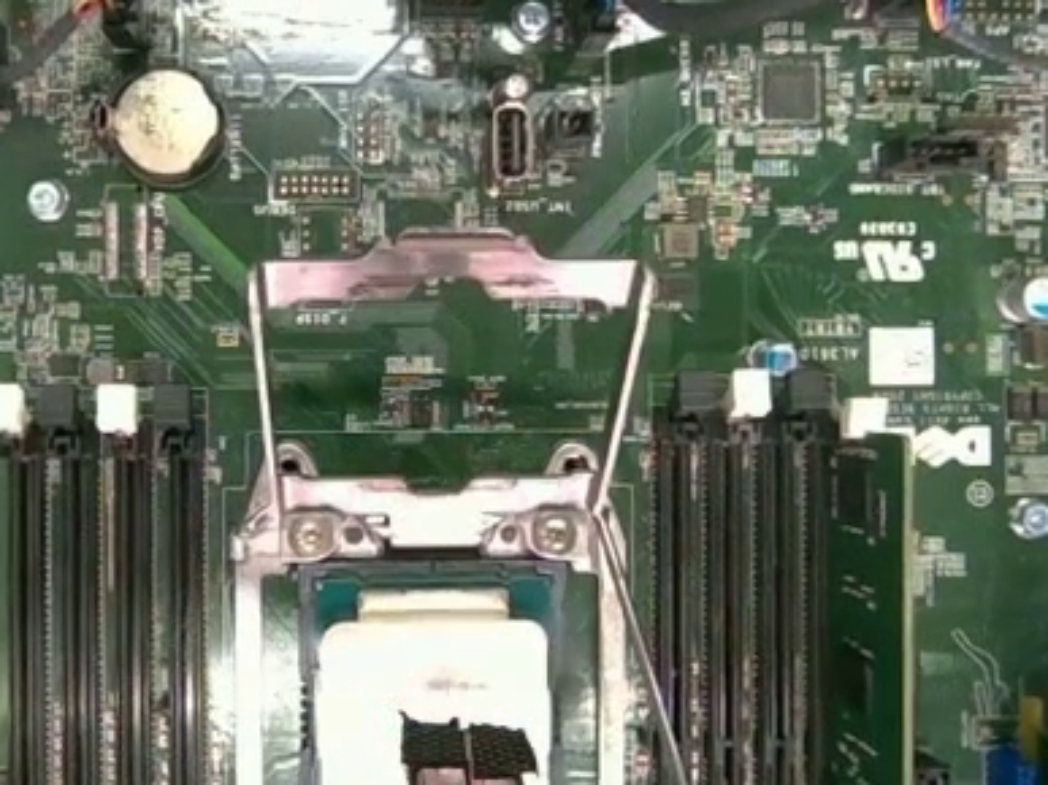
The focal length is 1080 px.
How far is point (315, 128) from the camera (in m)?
0.213
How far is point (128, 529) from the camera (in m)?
0.207
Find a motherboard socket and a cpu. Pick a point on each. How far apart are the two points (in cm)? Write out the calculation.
Motherboard socket: pixel (266, 702), depth ≈ 20.8 cm
Cpu: pixel (431, 697), depth ≈ 19.7 cm
Offset in the image plane ≈ 3.2 cm
Depth offset = 20.8 - 19.7 = 1.1 cm
Total distance = sqrt(offset in the image plane^2 + depth offset^2) = sqrt(3.2^2 + 1.1^2) = 3.4 cm
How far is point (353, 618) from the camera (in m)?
0.205
